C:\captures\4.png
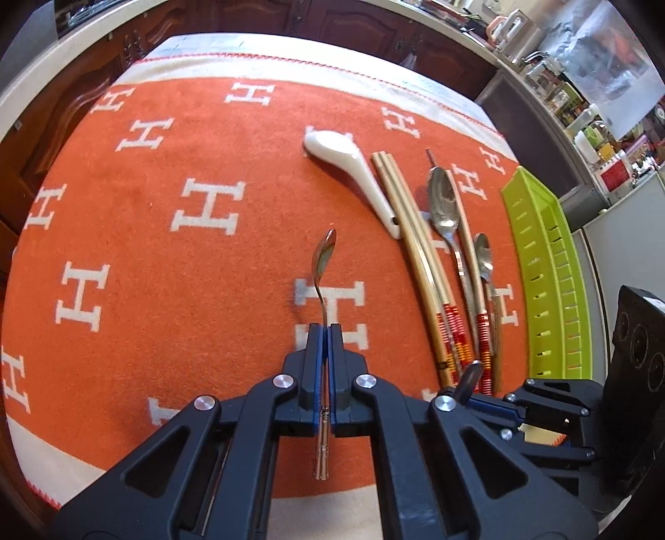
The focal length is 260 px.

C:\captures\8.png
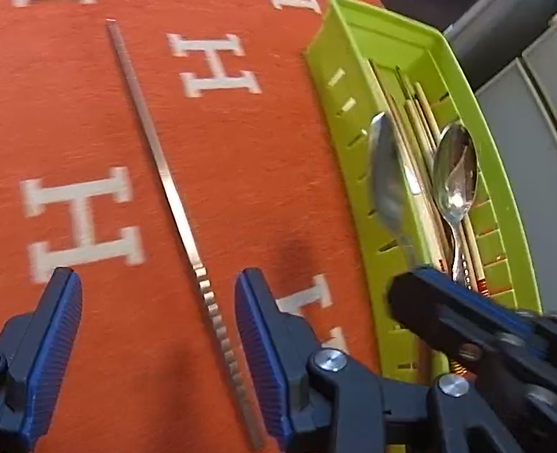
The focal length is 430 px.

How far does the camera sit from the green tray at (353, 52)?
~0.225 m.

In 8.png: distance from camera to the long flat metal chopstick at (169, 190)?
~0.190 m.

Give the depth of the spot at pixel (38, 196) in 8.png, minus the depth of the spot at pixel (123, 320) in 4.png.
0.040 m.

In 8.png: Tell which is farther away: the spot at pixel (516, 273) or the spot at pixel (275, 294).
The spot at pixel (516, 273).

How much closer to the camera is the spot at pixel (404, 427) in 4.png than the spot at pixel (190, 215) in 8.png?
0.135 m.

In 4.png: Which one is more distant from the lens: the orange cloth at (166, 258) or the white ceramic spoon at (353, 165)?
The white ceramic spoon.

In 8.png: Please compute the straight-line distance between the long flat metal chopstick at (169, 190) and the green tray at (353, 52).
~0.128 m.

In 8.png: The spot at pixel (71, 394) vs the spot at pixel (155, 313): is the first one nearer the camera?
Yes.

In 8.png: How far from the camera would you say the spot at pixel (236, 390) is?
~0.177 m.

